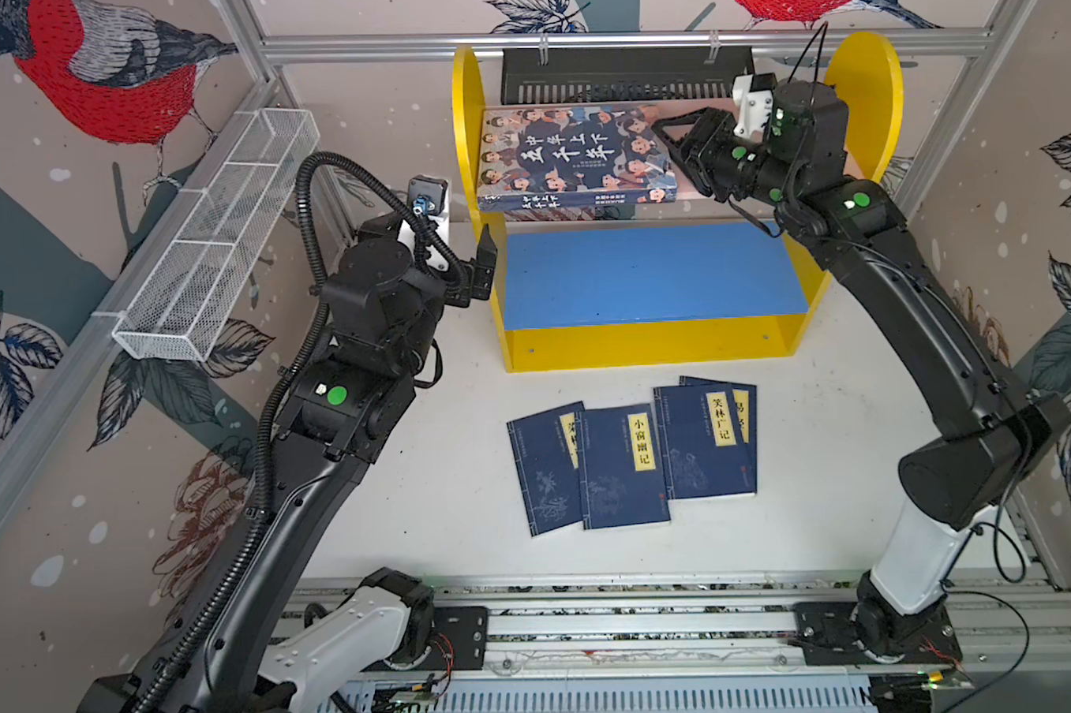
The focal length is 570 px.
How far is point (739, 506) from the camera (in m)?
0.85
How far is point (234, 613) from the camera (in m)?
0.39
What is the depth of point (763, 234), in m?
0.63
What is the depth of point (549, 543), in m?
0.82
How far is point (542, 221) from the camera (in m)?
1.26
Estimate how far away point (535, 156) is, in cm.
70.7
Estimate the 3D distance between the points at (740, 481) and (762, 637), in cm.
19.6
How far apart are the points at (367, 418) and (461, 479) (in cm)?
48.1
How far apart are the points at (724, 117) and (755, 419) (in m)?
0.53
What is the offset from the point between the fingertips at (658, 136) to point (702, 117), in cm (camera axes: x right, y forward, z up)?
3.9, -7.6, 0.3
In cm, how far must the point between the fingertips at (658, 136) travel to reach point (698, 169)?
10.0
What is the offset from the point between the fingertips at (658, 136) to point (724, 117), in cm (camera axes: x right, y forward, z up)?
5.9, -9.6, -0.3
